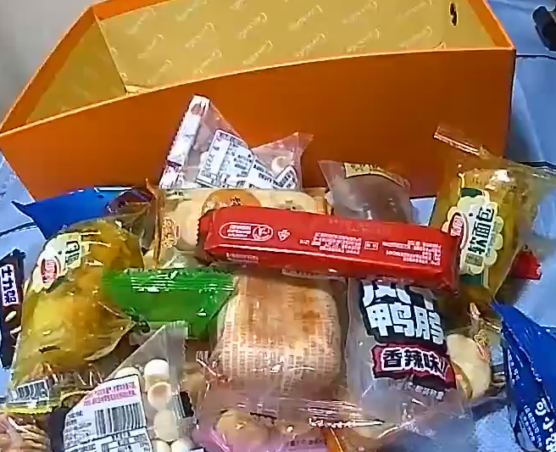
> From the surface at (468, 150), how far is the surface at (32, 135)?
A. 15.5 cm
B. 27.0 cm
B. 27.0 cm
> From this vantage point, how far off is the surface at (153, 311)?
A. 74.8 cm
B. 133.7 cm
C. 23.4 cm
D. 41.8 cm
C. 23.4 cm
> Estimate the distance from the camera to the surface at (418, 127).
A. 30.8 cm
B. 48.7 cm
A. 30.8 cm
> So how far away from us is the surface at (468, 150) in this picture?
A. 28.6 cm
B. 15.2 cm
A. 28.6 cm
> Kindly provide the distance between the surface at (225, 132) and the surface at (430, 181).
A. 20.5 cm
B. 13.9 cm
B. 13.9 cm
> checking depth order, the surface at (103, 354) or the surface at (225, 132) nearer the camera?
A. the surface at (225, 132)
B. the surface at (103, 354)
B. the surface at (103, 354)
